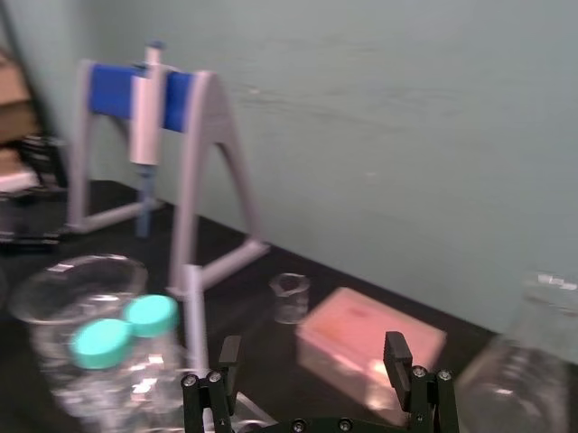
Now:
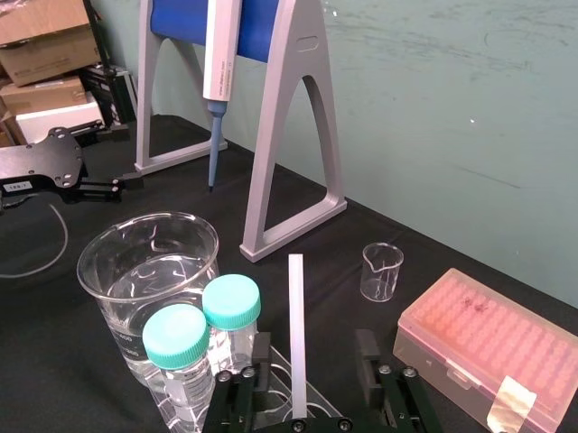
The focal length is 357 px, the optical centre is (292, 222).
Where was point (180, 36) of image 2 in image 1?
[112, 112]
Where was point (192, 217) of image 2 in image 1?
[124, 258]
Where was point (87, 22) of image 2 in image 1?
[23, 98]
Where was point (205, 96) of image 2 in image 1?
[133, 160]
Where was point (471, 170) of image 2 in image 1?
[377, 213]
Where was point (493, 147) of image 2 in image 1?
[390, 193]
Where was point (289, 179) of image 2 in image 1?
[218, 230]
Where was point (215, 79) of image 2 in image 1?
[142, 147]
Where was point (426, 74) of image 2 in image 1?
[331, 137]
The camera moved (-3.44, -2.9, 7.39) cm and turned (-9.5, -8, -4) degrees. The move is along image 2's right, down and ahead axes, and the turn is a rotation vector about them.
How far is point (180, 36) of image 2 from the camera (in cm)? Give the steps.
Same point in image 1: (112, 112)
Lens distortion: small
Without the rotation = (112, 112) rotated by (9.5, 8, 4) degrees = (171, 41)
Parallax in x = 171 - 180 = -9 px, too small to triangulate
Depth ≈ 43.7 cm
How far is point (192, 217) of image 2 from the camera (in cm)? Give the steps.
Same point in image 1: (124, 258)
Lens distortion: small
Without the rotation = (124, 258) rotated by (9.5, 8, 4) degrees = (182, 189)
Parallax in y = 189 - 217 = -28 px
Pixels from centre = 189 - 222 = -33 px
Depth = (focal length * move down - pixels from centre * move ahead) / parallax = (357 * (-2.9) - (-33) * 7.39) / (-28) = (-1035.3 - (-243.87)) / (-28) = -791.43 / (-28) = 28.3 cm
